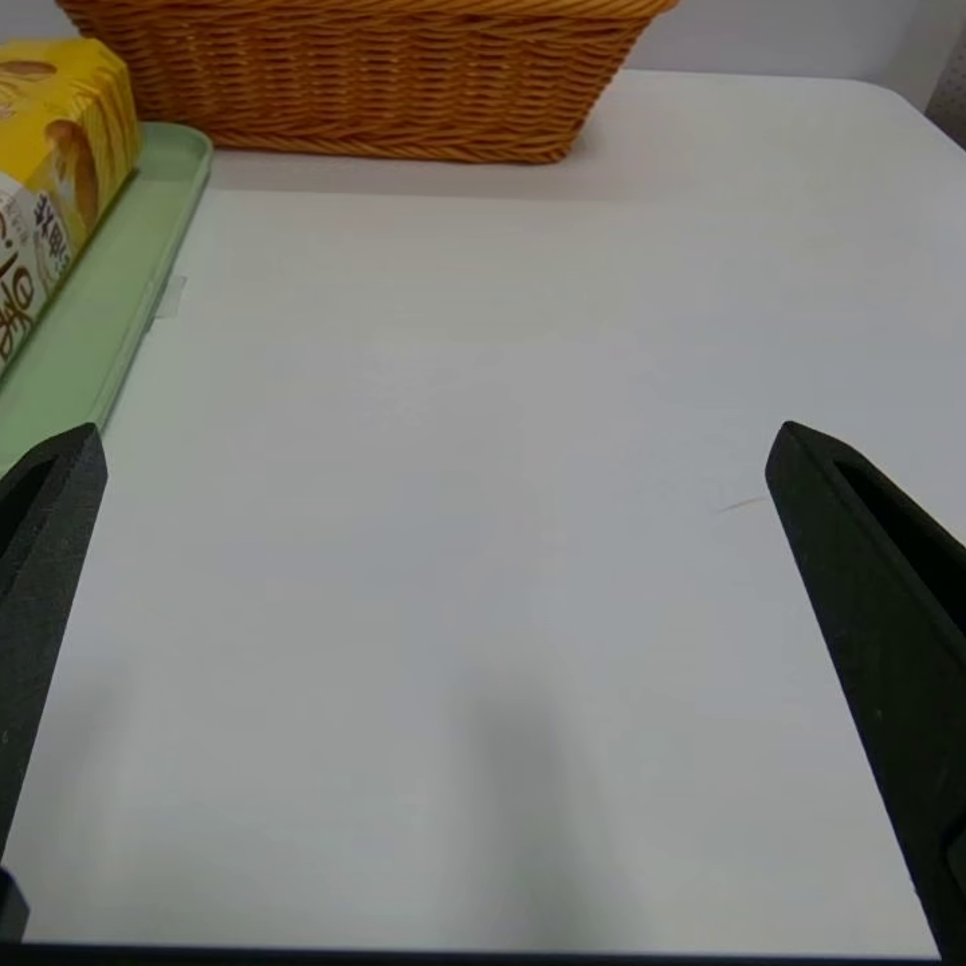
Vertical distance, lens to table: 184 millimetres
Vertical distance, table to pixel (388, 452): 0 millimetres
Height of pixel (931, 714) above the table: 115 millimetres
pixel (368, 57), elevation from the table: 55 millimetres
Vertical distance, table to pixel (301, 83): 40 millimetres
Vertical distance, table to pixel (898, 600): 118 millimetres
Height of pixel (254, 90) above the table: 35 millimetres
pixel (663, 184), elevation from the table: 0 millimetres
